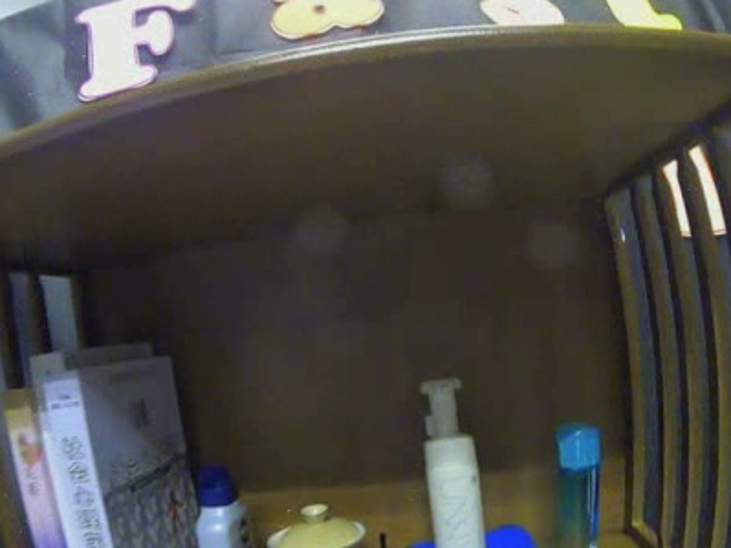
Need depth of the blue cap seen at (215,486) from the camera. Report lengths in m. Roughly is fine.
Answer: 0.44 m
Less than 0.3 m from the camera: is that where the spot at (640,308) is? Answer yes or no.
Answer: No
please estimate depth for the slim blue bottle seen at (578,497)
Report lengths in m. Roughly is fine.
Answer: 0.44 m
Where along the depth axis is the white pump bottle seen at (453,484), counting from the camera? Report lengths in m. Roughly is fine.
Answer: 0.46 m
How far would I have to move to get from the spot at (526,85) to the white pump bottle seen at (453,484) in a straight line? Report lengths in m. Roughly is fine.
Answer: 0.36 m
What's the depth to the spot at (176,294)? Report lengths in m. Roughly is fine.
Answer: 0.59 m
Tell me the distance between the camera and the spot at (526,85). Report lengths in m. Roughly is fine.
Answer: 0.27 m
Say the depth of the spot at (358,537). Report lengths in m. Roughly is fine.
Answer: 0.44 m
